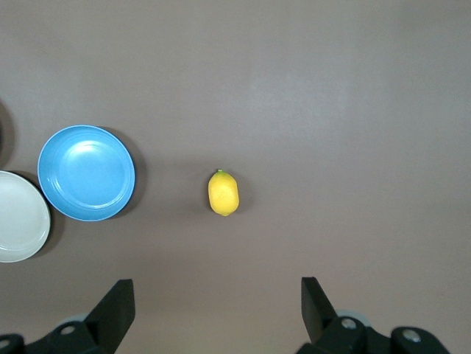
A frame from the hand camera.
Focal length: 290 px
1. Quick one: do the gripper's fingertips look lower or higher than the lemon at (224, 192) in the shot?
lower
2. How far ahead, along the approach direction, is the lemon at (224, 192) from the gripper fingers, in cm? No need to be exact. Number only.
38
